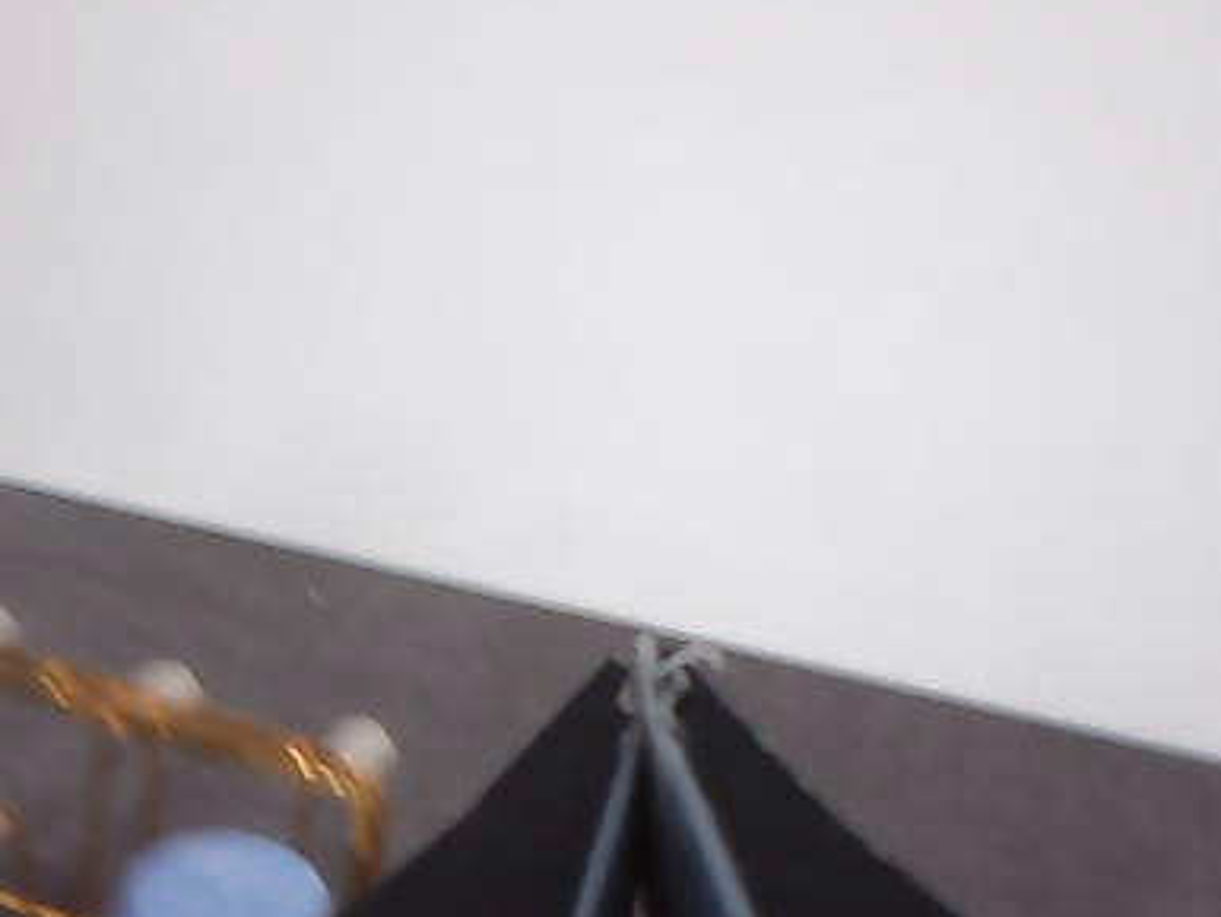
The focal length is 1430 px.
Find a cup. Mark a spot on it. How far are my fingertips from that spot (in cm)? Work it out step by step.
Where the fingertips would meet: pixel (657, 690), depth ~ 13.4 cm
Cup: pixel (214, 893), depth ~ 42.0 cm
Ahead = object depth - fingertip depth = 42.0 - 13.4 = 28.6 cm
Right of the fingertips ~ -13.0 cm
Down from the fingertips ~ 11.4 cm
Straight-line distance = sqrt(ahead**2 + right**2 + down**2) = sqrt(28.6**2 + (-13.0)**2 + 11.4**2) = 33.4 cm
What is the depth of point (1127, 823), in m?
0.770
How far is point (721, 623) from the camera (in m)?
0.899
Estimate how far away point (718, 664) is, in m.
0.840
